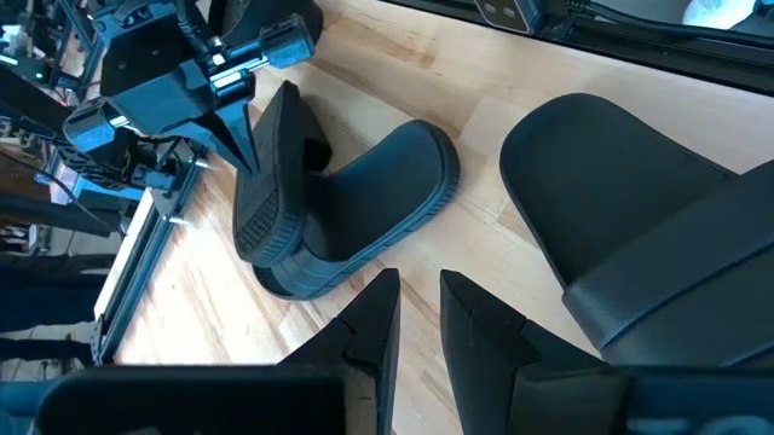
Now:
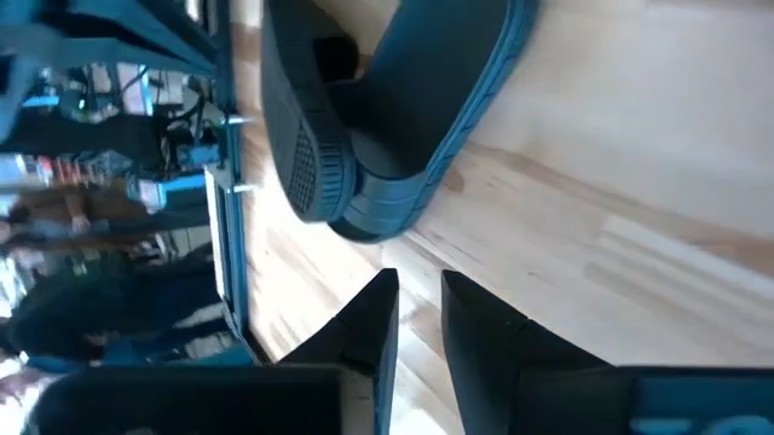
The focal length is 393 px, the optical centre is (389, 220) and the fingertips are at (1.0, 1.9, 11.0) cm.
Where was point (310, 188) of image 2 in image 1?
[262, 234]
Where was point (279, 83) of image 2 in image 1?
[267, 156]
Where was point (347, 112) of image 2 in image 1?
[310, 197]
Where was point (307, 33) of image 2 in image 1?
[303, 131]
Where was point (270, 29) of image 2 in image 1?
[276, 117]
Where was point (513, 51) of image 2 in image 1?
[432, 211]
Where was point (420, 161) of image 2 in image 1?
[345, 253]
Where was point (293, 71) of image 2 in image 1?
[283, 153]
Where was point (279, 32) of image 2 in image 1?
[283, 122]
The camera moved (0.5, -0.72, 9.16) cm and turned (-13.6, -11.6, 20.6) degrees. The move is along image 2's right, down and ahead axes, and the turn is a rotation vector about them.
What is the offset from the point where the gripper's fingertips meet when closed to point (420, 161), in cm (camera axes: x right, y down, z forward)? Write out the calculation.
Same point in image 1: (345, 253)
Lens distortion: small
With the camera's turn undone = (345, 253) rotated by (13.6, 11.6, -20.6) degrees = (421, 160)
Parallax in x = 421 - 420 = 1 px, too small to triangulate
Estimated depth ~ 25.6 cm
Right of the camera = (x - centre x) * depth / focal length = (420 - 389) * 25.6 / 393 = 2.0 cm
Down from the camera = (y - centre y) * depth / focal length = (161 - 220) * 25.6 / 393 = -3.8 cm
From the fingertips = (right, down, depth) - fingertips = (2.0, -3.8, 25.6) - (1.0, 1.9, 11.0) = (1.0, -5.7, 14.6) cm
Would the fingertips close on that exact spot? no
